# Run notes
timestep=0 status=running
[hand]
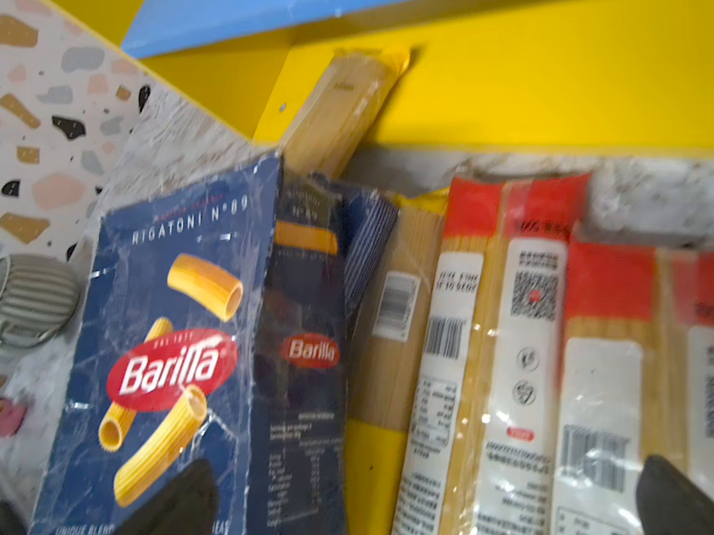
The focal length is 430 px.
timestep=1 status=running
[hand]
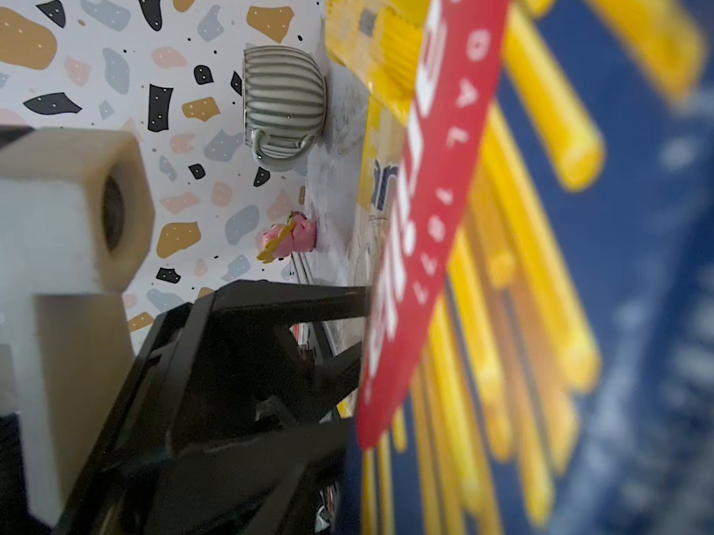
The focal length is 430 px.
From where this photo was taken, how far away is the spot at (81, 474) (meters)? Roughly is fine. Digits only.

0.13

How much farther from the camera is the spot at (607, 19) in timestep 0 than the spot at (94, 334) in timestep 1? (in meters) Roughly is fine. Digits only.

0.12

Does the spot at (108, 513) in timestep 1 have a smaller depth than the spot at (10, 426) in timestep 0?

Yes.

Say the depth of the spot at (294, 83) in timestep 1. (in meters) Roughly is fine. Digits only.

0.41

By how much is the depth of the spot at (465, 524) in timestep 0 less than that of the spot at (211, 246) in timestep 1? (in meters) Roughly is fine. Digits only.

0.43

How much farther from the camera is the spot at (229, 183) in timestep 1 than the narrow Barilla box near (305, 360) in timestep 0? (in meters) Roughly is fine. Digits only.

0.39

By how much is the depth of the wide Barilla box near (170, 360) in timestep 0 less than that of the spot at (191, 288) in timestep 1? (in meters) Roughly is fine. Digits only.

0.42

